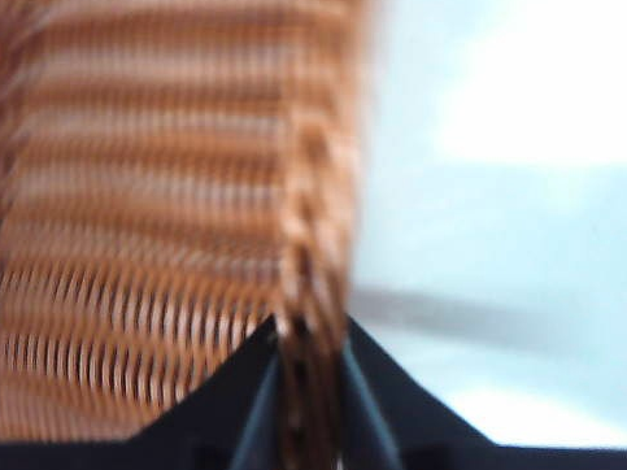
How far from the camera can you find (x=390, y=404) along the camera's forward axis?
0.299 ft

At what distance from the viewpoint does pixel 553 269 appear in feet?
0.55

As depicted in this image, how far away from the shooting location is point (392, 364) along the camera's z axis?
106mm

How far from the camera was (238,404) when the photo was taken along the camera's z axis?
3.56 inches

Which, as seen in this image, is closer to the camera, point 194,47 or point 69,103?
point 194,47

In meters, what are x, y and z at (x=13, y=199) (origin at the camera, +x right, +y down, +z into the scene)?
(-0.122, -0.015, 0.238)

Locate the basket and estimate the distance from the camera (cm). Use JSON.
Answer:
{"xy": [144, 166], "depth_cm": 21.5}

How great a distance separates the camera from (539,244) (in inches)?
6.62

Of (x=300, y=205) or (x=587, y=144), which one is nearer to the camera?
(x=300, y=205)

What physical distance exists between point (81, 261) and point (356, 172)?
0.11 meters

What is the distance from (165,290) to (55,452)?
0.498 feet

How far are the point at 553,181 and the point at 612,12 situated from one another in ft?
0.16

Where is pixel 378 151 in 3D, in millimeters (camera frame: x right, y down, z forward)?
(21, -27, 189)

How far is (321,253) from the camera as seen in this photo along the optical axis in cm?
11.3

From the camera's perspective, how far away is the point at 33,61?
0.775 feet

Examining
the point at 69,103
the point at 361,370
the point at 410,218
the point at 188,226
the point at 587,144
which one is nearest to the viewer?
the point at 361,370

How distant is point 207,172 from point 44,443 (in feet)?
0.50

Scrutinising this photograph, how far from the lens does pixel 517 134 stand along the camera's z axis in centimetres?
17.1
